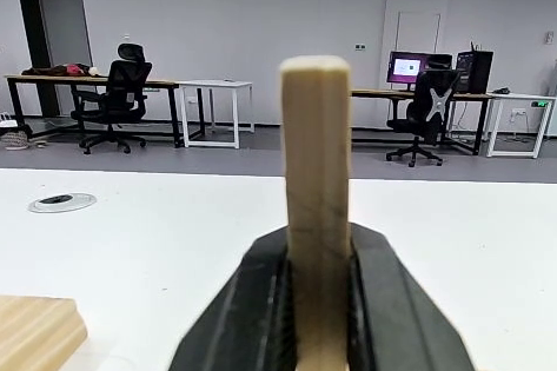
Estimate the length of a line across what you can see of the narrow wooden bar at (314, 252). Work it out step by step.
Actual size ≈ 1.3 cm
Edges: (287, 253), (349, 251)
Apparent size = √((349 - 287)² + (253 - 251)²) = 62 px
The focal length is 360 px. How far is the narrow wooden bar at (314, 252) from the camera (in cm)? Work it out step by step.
Distance = focal length × actual size / apparent size = 360 × 1.3 / 62 = 7.5 cm
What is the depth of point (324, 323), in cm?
7.7
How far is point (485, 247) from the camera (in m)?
0.350
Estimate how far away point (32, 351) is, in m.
0.169
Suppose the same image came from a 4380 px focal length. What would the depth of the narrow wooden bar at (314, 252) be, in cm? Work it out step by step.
Distance = focal length × actual size / apparent size = 4380 × 1.3 / 62 = 91.8 cm
